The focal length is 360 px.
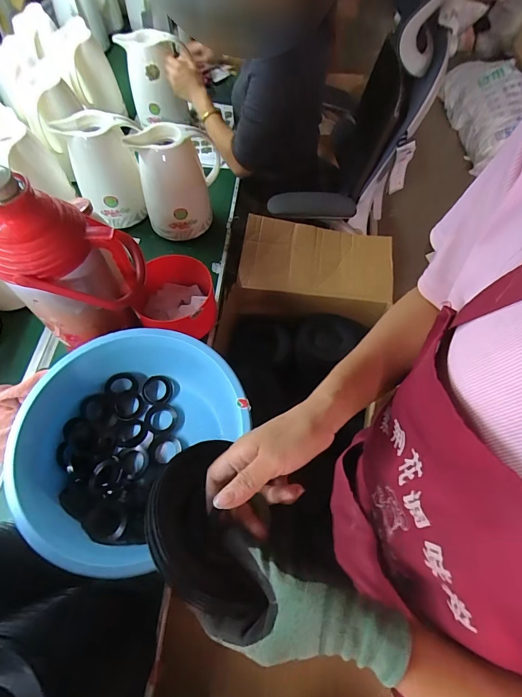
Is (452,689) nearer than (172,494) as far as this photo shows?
Yes

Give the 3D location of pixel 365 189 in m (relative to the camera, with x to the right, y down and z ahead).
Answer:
(0.305, -0.464, 1.050)

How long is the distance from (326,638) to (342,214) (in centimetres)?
104.0

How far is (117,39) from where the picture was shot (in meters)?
1.081

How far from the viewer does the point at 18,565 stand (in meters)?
0.466

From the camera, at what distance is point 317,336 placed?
0.949 metres

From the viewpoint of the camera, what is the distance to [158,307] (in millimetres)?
836

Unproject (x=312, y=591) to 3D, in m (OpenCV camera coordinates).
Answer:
(0.041, 0.195, 0.289)

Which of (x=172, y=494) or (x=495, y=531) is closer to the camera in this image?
(x=495, y=531)

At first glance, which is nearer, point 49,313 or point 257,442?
point 257,442

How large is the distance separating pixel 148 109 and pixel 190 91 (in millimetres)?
191

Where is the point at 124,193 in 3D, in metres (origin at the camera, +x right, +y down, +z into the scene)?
(-0.347, -0.391, 0.911)

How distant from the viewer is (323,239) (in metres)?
0.981

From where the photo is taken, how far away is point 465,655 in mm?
272

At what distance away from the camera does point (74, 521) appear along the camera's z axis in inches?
22.50

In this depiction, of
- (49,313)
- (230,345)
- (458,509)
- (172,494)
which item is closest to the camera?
(458,509)

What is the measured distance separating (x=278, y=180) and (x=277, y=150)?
8.9cm

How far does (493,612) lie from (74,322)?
675 millimetres

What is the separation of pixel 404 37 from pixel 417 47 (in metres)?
0.087

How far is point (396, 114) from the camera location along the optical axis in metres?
0.876

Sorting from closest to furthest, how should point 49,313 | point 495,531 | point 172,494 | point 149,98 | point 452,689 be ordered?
point 495,531 → point 452,689 → point 172,494 → point 49,313 → point 149,98

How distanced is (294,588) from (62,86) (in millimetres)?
1249

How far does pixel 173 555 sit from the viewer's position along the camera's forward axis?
0.314 meters
